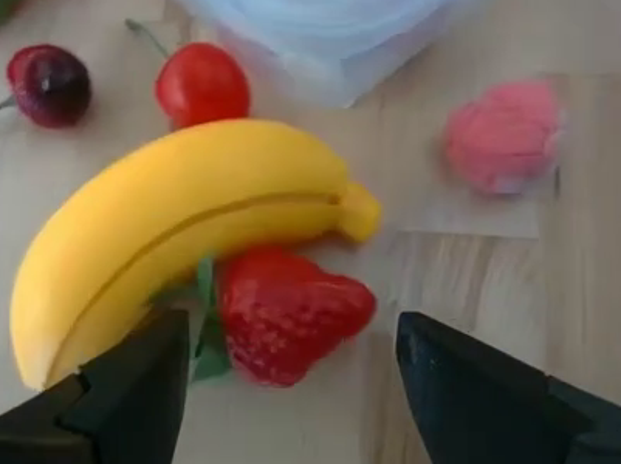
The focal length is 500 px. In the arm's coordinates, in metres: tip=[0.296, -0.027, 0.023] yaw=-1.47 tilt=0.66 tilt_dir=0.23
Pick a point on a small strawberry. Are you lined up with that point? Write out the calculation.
Small strawberry: at (288, 310)
Spot straight below the gripper: (295, 331)
Offset right in the picture ≈ 0.000 m
Offset up in the picture ≈ 0.005 m
Picture right, in the arm's axes = (cos(yaw), sin(yaw)) = (cos(-1.47), sin(-1.47)) = (0.101, -0.995)
Picture up, in the arm's axes = (-sin(yaw), cos(yaw)) = (0.995, 0.101)
Move = offset right × picture right + offset up × picture up = 0.000 × (0.101, -0.995) + 0.005 × (0.995, 0.101) = (0.005, 0.001) m
Target = tip + move = (0.296, -0.027) + (0.005, 0.001) = (0.301, -0.026) m
Length of the move = √(0.005² + 0.001²) = 0.005 m
Lined up (within 0.02 m)? 0.005 < 0.02, so yes
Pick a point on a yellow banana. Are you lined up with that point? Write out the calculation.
Yellow banana: at (177, 232)
Spot straight below the gripper: (295, 331)
Offset right in the picture ≈ -0.025 m
Offset up in the picture ≈ 0.022 m
Picture right, in the arm's axes = (cos(yaw), sin(yaw)) = (cos(-1.47), sin(-1.47)) = (0.101, -0.995)
Picture up, in the arm's axes = (-sin(yaw), cos(yaw)) = (0.995, 0.101)
Move = offset right × picture right + offset up × picture up = -0.025 × (0.101, -0.995) + 0.022 × (0.995, 0.101) = (0.019, 0.027) m
Target = tip + move = (0.296, -0.027) + (0.019, 0.027) = (0.315, 0.000) m
Length of the move = √(0.019² + 0.027²) = 0.033 m
Lined up (within 0.02 m)? 0.033 ≥ 0.02, so no
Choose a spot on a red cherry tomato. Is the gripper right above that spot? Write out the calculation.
Red cherry tomato: at (203, 81)
Spot straight below the gripper: (295, 331)
Offset right in the picture ≈ -0.022 m
Offset up in the picture ≈ 0.067 m
Picture right, in the arm's axes = (cos(yaw), sin(yaw)) = (cos(-1.47), sin(-1.47)) = (0.101, -0.995)
Picture up, in the arm's axes = (-sin(yaw), cos(yaw)) = (0.995, 0.101)
Move = offset right × picture right + offset up × picture up = -0.022 × (0.101, -0.995) + 0.067 × (0.995, 0.101) = (0.064, 0.029) m
Target = tip + move = (0.296, -0.027) + (0.064, 0.029) = (0.360, 0.002) m
Length of the move = √(0.064² + 0.029²) = 0.070 m
Lined up (within 0.02 m)? 0.070 ≥ 0.02, so no
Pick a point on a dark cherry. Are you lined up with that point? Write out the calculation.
Dark cherry: at (50, 84)
Spot straight below the gripper: (295, 331)
Offset right in the picture ≈ -0.065 m
Offset up in the picture ≈ 0.069 m
Picture right, in the arm's axes = (cos(yaw), sin(yaw)) = (cos(-1.47), sin(-1.47)) = (0.101, -0.995)
Picture up, in the arm's axes = (-sin(yaw), cos(yaw)) = (0.995, 0.101)
Move = offset right × picture right + offset up × picture up = -0.065 × (0.101, -0.995) + 0.069 × (0.995, 0.101) = (0.062, 0.072) m
Target = tip + move = (0.296, -0.027) + (0.062, 0.072) = (0.358, 0.045) m
Length of the move = √(0.062² + 0.072²) = 0.095 m
Lined up (within 0.02 m)? 0.095 ≥ 0.02, so no
